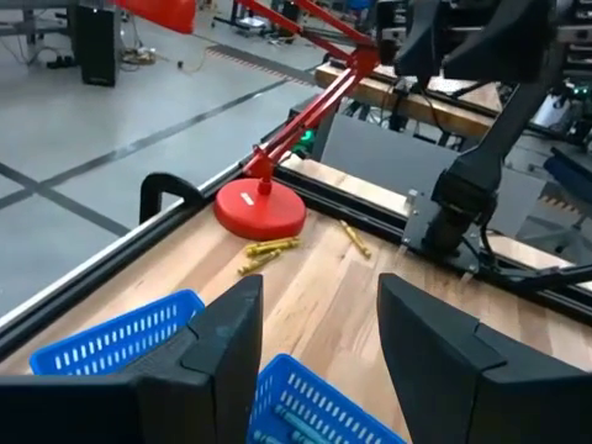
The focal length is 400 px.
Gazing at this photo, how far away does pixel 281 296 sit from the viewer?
1.692 feet

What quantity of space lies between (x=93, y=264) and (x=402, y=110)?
1.399 meters

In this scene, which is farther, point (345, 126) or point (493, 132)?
point (345, 126)

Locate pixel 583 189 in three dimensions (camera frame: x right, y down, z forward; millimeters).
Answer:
(1546, -176, 2167)

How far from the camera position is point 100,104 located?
2970mm

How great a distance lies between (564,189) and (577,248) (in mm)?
355

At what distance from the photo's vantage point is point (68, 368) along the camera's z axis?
1.124ft

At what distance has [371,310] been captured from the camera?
53.2 centimetres

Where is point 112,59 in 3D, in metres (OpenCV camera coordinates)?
(-1.494, -1.322, 3.207)

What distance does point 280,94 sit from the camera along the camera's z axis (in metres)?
4.083

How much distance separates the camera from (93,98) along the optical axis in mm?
3046

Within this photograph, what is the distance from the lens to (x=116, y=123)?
108.96 inches

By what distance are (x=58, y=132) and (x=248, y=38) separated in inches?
153.88

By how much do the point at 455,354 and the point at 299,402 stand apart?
342 millimetres

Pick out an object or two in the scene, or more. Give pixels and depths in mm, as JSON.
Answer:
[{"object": "red lamp", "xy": [259, 210], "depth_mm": 621}]

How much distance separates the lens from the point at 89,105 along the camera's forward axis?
2927 millimetres

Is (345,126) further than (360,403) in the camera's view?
Yes

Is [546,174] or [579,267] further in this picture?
[546,174]
